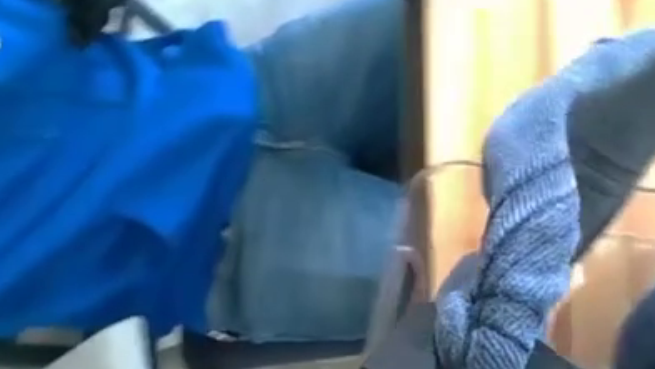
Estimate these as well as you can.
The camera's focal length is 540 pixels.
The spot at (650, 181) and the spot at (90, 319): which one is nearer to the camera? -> The spot at (650, 181) is nearer the lens.
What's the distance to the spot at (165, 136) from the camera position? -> 65.5 cm.
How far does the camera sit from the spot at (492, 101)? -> 38.2 cm from the camera.
